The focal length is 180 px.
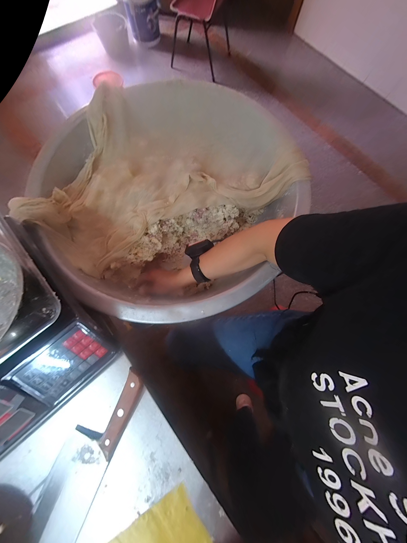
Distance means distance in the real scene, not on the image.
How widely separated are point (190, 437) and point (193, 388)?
0.192 meters

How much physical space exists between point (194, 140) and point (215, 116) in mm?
83

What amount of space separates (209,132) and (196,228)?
28.7cm

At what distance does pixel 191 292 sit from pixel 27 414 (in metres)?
0.367

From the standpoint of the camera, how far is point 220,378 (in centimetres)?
96.3

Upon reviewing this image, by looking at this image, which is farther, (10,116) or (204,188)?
(10,116)

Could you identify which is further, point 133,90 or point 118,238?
point 133,90

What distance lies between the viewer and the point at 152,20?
149.9 cm

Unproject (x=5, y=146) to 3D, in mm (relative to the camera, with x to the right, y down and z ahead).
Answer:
(-1537, -972, 1396)

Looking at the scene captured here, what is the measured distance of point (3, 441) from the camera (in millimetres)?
278

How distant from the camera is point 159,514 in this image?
0.941ft

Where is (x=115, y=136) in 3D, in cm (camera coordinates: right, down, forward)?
(-24.8, -37.9, 50.6)

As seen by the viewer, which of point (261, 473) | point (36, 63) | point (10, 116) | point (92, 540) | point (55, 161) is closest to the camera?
point (92, 540)

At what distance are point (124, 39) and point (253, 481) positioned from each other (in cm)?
312.0

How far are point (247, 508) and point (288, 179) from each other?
1005mm

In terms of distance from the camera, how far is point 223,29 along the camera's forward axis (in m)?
1.573

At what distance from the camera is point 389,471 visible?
14.8 cm

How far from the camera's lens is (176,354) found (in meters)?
0.943

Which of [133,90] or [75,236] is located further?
[133,90]

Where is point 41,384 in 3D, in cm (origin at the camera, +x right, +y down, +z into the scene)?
(-25.6, 17.9, 28.4)

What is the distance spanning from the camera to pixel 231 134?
0.520 m

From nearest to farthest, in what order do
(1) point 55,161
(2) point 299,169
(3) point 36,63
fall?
(2) point 299,169 < (1) point 55,161 < (3) point 36,63

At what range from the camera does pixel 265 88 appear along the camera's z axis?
1785 millimetres
